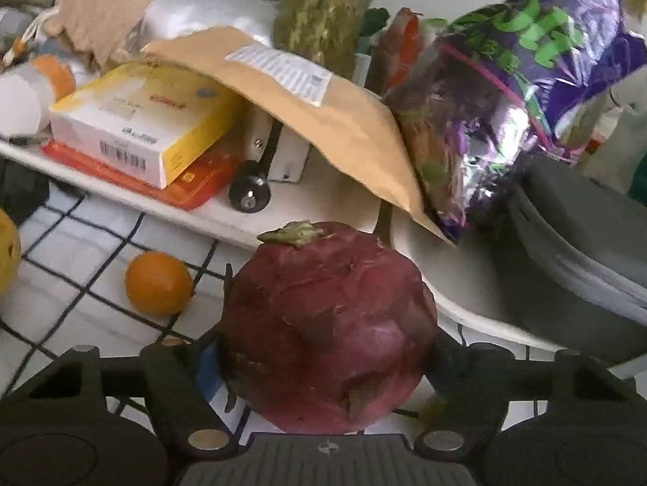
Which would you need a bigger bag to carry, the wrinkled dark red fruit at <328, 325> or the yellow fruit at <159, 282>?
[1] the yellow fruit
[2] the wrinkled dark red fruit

[2]

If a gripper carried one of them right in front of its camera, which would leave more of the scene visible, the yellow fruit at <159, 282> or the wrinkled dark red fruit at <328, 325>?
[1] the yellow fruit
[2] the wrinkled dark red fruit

[1]

